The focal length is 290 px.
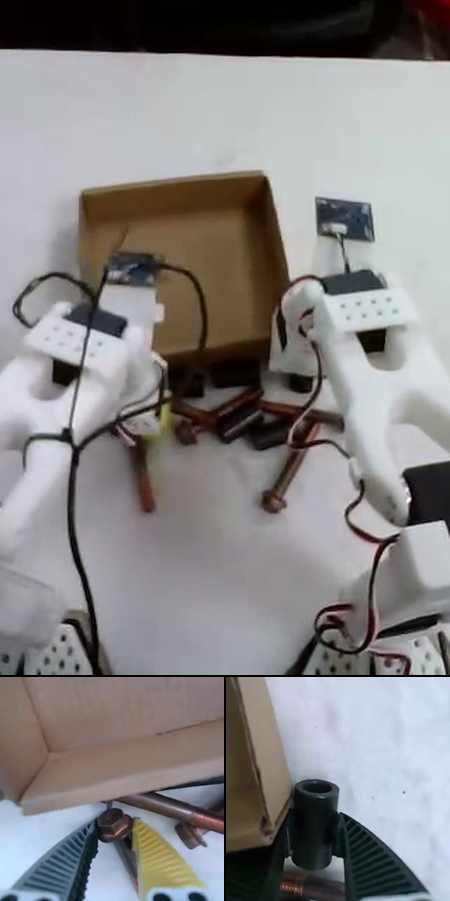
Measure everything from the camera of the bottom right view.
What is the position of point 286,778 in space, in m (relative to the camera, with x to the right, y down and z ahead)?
(-0.020, -0.004, 0.114)

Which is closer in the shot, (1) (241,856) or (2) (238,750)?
(1) (241,856)

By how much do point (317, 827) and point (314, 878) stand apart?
0.103 feet

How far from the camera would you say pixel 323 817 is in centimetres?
11.4

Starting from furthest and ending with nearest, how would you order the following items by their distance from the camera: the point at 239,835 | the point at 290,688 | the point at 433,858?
the point at 433,858 → the point at 290,688 → the point at 239,835

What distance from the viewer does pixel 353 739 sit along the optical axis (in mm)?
117

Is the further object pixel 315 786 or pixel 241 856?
pixel 315 786

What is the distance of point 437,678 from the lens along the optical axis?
10.9cm

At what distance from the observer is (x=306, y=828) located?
11.6 cm

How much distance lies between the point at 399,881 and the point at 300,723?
68 mm

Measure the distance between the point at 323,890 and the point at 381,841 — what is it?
42 mm

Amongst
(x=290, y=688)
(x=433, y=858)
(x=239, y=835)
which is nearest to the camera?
(x=239, y=835)

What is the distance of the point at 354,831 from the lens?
0.113 m

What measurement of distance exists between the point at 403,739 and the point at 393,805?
0.029 meters

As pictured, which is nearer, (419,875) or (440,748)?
(440,748)

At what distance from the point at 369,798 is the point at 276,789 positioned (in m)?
0.044

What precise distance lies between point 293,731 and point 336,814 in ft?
0.124

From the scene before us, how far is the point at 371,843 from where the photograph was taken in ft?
0.346

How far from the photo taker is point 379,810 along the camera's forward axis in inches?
5.06

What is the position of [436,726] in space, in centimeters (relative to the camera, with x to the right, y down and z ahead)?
(3.9, -2.5, 11.5)

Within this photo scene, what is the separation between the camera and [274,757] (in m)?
0.102

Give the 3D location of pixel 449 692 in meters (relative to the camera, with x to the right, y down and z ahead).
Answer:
(0.042, -0.037, 0.111)

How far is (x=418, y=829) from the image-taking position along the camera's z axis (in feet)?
0.432
